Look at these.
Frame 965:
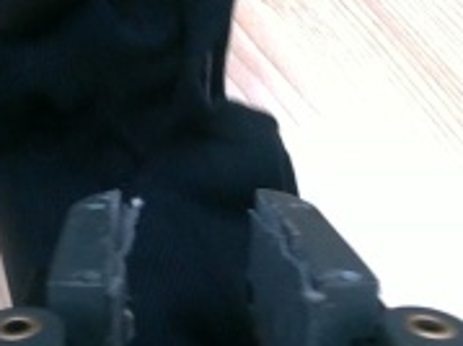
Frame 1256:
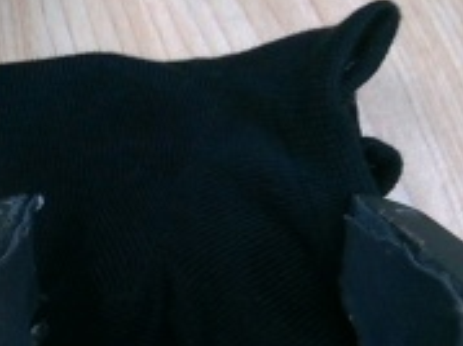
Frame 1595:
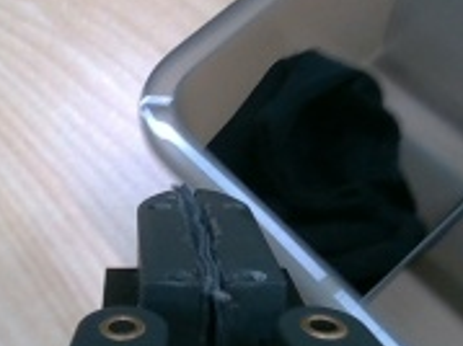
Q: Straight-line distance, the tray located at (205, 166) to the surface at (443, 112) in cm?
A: 13.8 cm
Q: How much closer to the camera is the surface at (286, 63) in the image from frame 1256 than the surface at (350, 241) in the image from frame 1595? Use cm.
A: 6.3 cm
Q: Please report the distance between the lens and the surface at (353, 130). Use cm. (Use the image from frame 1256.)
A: 10.3 cm
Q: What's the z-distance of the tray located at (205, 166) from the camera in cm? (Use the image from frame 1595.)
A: 14.5 cm
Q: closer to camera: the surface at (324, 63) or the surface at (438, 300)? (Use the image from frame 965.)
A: the surface at (438, 300)
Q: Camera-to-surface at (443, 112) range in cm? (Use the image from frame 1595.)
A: 24.5 cm
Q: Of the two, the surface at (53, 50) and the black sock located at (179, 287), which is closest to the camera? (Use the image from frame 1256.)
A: the black sock located at (179, 287)
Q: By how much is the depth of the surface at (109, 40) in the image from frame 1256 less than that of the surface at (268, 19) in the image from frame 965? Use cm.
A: 6.4 cm
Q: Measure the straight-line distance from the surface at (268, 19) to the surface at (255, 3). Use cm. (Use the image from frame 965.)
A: 0.9 cm
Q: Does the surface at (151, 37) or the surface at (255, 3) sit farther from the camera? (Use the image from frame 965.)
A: the surface at (255, 3)
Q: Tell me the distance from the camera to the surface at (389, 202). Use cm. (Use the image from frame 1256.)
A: 9.5 cm
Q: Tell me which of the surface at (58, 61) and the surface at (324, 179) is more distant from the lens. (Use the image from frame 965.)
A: the surface at (324, 179)
